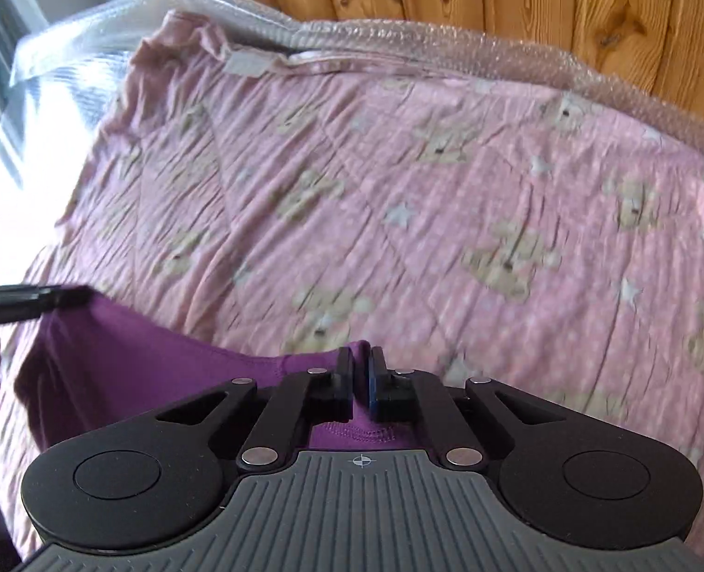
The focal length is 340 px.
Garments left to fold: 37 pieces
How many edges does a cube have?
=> Twelve edges
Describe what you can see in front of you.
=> A pink quilted cloth printed with teddy bears and stars covers most of the view, with clear bubble wrap along its far edge and wooden boards beyond. In front of it, my gripper is holding a piece of purple fabric. Another dark tool at the left is holding the same fabric up by a corner.
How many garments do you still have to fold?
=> There are 37 pieces left to fold.
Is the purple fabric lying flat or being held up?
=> Held up, sagging in between
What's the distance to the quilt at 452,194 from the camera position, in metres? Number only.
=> 0.254
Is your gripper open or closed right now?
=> Closed on the purple fabric
